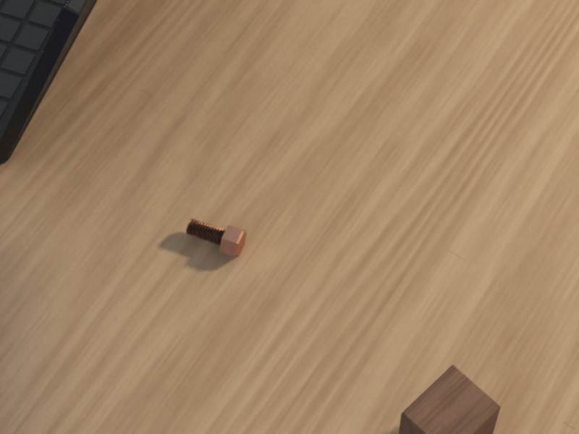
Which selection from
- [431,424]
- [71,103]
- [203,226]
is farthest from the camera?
[71,103]

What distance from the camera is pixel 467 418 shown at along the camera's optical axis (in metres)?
0.715

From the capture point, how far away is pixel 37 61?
0.878 meters

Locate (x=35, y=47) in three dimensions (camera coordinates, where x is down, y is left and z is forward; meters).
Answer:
(-0.104, 0.155, 0.882)

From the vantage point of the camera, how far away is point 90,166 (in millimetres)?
854

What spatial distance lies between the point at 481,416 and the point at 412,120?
219mm

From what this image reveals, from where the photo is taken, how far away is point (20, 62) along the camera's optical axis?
2.875ft

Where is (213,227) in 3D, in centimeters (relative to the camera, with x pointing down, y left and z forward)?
(0.6, 4.3, 81.9)

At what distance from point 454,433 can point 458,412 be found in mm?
11

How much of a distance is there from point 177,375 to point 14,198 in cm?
15.0

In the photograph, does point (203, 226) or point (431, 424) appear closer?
point (431, 424)

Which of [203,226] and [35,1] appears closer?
[203,226]

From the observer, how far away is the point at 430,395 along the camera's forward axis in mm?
722

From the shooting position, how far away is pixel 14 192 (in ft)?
2.773

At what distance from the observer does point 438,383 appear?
72.5cm

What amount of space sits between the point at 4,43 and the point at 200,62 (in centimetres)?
12.0

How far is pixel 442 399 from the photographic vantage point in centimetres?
72.0
